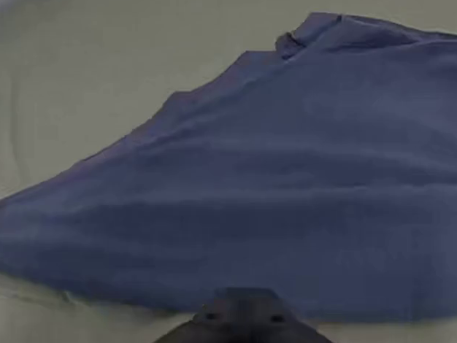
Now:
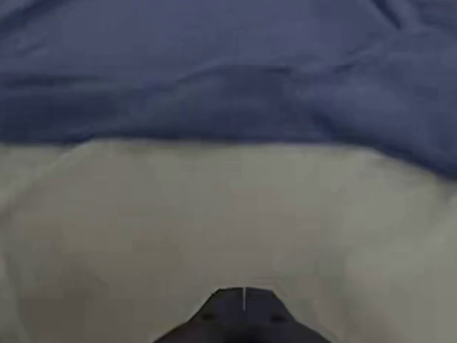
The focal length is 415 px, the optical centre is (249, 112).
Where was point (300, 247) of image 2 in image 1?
out of view
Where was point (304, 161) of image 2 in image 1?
out of view
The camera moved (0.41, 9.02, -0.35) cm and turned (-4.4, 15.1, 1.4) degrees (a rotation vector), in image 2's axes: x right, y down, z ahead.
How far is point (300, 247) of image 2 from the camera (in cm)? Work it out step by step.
In image 1: out of view, so can't triangulate
Depth: about 20.2 cm
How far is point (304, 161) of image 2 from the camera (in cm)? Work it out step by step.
In image 1: out of view, so can't triangulate
Depth: about 24.3 cm
